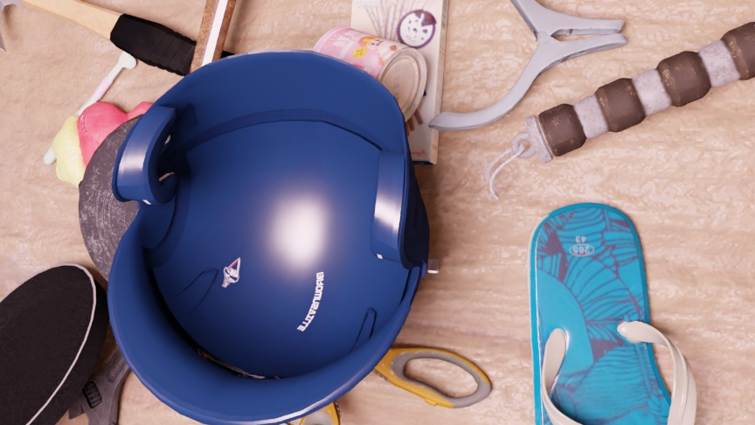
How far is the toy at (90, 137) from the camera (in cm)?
81.2
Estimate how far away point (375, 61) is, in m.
0.617
